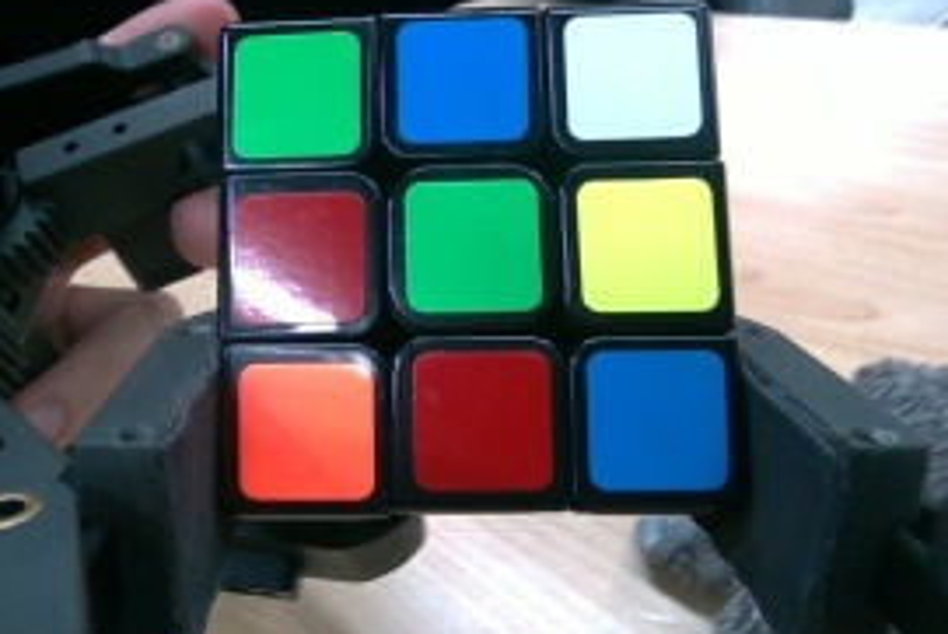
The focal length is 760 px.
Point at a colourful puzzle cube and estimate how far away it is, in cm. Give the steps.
Position in the image: (480, 355)
Edges: (223, 262), (730, 256)
Span in the image = √((730 − 223)² + (262 − 256)²) = 507 px
Actual span ≈ 5.8 cm
Depth = focal length × actual span / span in the image = 760 × 5.8 / 507 = 8.7 cm
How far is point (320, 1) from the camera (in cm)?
126.0
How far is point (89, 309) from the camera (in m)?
0.19
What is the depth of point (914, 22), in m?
1.80
